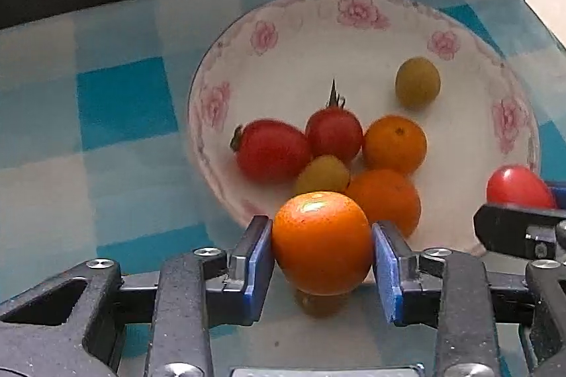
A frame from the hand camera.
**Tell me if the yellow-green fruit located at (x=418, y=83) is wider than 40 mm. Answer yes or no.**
No

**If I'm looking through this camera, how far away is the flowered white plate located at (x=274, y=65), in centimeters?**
The flowered white plate located at (x=274, y=65) sits about 28.6 cm away.

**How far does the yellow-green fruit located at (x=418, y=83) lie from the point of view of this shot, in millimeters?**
It's about 275 mm away.

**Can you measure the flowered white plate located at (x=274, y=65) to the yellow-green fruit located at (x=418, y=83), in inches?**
I'd say 3.3 in.

